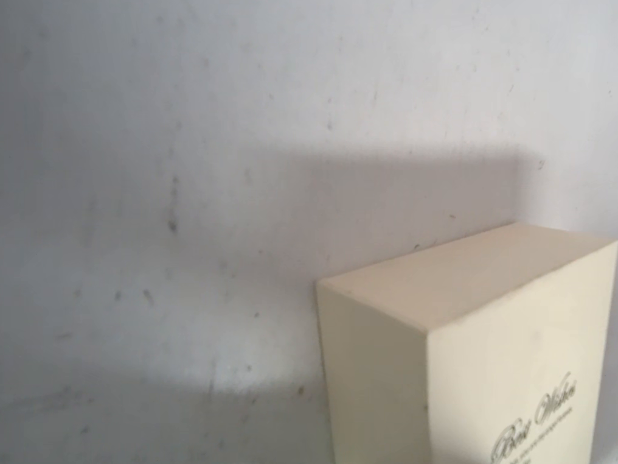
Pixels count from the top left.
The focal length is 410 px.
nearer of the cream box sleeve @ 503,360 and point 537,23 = cream box sleeve @ 503,360
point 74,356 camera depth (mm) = 71
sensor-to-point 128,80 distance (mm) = 69
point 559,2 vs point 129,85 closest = point 129,85
